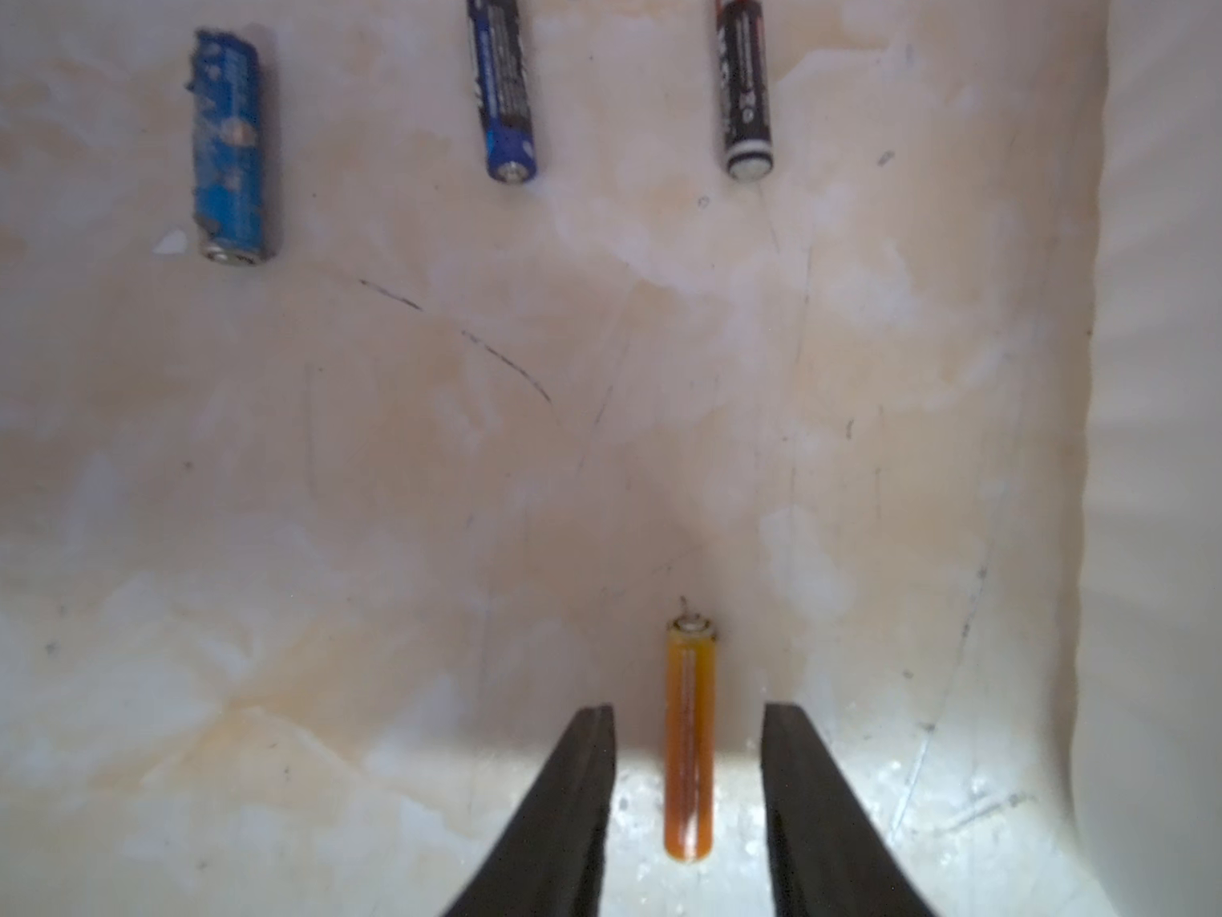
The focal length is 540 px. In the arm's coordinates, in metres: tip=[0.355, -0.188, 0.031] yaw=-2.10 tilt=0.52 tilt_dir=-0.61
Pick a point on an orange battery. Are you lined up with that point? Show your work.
Orange battery: pixel (690, 753)
Spot straight below the gripper: (682, 700)
Error right in the picture ≈ 0.002 m
Error up in the picture ≈ -0.011 m
Picture right, in the arm's axes = (cos(yaw), sin(yaw)) = (cos(-2.10), sin(-2.10)) = (-0.505, -0.863)
Picture up, in the arm's axes = (-sin(yaw), cos(yaw)) = (0.863, -0.505)
Move = error right · picture right + error up · picture up = 0.002 · (-0.505, -0.863) + (-0.011) · (0.863, -0.505) = (-0.011, 0.004) m
Goal = tip + move = (0.355, -0.188) + (-0.011, 0.004) = (0.344, -0.184) m
Length of the move = √((-0.011)² + 0.004²) = 0.012 m
Lined up (within 0.02 m)? 0.012 < 0.02, so yes
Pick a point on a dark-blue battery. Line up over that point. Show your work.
Dark-blue battery: pixel (502, 70)
Spot straight below the gripper: (682, 700)
Error right in the picture ≈ -0.037 m
Error up in the picture ≈ 0.120 m
Picture right, in the arm's axes = (cos(yaw), sin(yaw)) = (cos(-2.10), sin(-2.10)) = (-0.505, -0.863)
Picture up, in the arm's axes = (-sin(yaw), cos(yaw)) = (0.863, -0.505)
Move = error right · picture right + error up · picture up = -0.037 · (-0.505, -0.863) + 0.120 · (0.863, -0.505) = (0.122, -0.029) m
Goal = tip + move = (0.355, -0.188) + (0.122, -0.029) = (0.477, -0.217) m
Length of the move = √(0.122² + (-0.029)²) = 0.125 m
Lined up before the move (within 0.02 m)? 0.125 ≥ 0.02, so no
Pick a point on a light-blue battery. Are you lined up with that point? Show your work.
Light-blue battery: pixel (231, 144)
Spot straight below the gripper: (682, 700)
Error right in the picture ≈ -0.092 m
Error up in the picture ≈ 0.105 m
Picture right, in the arm's axes = (cos(yaw), sin(yaw)) = (cos(-2.10), sin(-2.10)) = (-0.505, -0.863)
Picture up, in the arm's axes = (-sin(yaw), cos(yaw)) = (0.863, -0.505)
Move = error right · picture right + error up · picture up = -0.092 · (-0.505, -0.863) + 0.105 · (0.863, -0.505) = (0.137, 0.026) m
Goal = tip + move = (0.355, -0.188) + (0.137, 0.026) = (0.492, -0.162) m
Length of the move = √(0.137² + 0.026²) = 0.139 m
Lined up (within 0.02 m)? 0.139 ≥ 0.02, so no
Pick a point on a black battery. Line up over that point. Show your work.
Black battery: pixel (741, 78)
Spot straight below the gripper: (682, 700)
Error right in the picture ≈ 0.012 m
Error up in the picture ≈ 0.120 m
Picture right, in the arm's axes = (cos(yaw), sin(yaw)) = (cos(-2.10), sin(-2.10)) = (-0.505, -0.863)
Picture up, in the arm's axes = (-sin(yaw), cos(yaw)) = (0.863, -0.505)
Move = error right · picture right + error up · picture up = 0.012 · (-0.505, -0.863) + 0.120 · (0.863, -0.505) = (0.098, -0.071) m
Goal = tip + move = (0.355, -0.188) + (0.098, -0.071) = (0.453, -0.259) m
Length of the move = √(0.098² + (-0.071)²) = 0.121 m
Lined up before the move (within 0.02 m)? 0.121 ≥ 0.02, so no
